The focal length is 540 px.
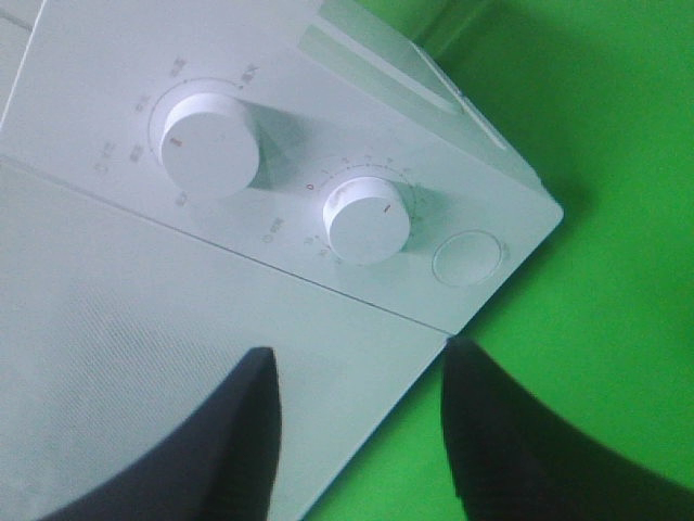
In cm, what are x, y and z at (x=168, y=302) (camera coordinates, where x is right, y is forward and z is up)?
(-8.8, 26.7, -3.0)

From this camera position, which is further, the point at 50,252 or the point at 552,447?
the point at 50,252

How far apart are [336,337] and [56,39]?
7.22 inches

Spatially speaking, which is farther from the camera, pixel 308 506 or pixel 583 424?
pixel 308 506

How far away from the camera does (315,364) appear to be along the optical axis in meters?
0.301

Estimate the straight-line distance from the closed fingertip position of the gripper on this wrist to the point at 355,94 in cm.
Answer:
12.9

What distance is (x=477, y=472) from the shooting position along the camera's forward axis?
0.097m

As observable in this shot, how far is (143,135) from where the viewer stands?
216mm

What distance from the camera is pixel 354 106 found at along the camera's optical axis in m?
0.216

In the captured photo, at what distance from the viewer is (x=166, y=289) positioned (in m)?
0.262

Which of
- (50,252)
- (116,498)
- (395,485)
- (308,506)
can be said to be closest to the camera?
(116,498)

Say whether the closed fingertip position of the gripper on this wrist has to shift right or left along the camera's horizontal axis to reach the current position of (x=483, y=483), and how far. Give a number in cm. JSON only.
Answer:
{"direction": "right", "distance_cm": 2.3}

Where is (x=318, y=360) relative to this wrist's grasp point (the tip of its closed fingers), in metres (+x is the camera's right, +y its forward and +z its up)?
(-0.016, 0.179, -0.035)

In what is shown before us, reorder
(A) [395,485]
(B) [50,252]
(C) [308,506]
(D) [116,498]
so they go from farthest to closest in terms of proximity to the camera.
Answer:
(C) [308,506] > (A) [395,485] > (B) [50,252] > (D) [116,498]

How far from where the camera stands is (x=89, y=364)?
279mm

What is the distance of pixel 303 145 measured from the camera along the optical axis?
224mm

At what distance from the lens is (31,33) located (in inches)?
7.56

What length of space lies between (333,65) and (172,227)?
101mm

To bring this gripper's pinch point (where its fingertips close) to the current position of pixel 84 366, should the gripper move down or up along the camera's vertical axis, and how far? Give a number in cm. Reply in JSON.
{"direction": "down", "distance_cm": 3.3}

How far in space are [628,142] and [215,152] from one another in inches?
8.65

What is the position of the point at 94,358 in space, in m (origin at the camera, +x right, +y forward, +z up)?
(-0.128, 0.278, -0.060)

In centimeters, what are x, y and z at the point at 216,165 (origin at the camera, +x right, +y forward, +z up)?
(-5.1, 21.0, 2.9)

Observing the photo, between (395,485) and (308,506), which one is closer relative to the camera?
(395,485)

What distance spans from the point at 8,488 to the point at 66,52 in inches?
10.70

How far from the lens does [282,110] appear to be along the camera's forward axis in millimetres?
214

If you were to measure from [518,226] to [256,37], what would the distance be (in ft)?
0.475

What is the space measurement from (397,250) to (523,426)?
0.506 ft
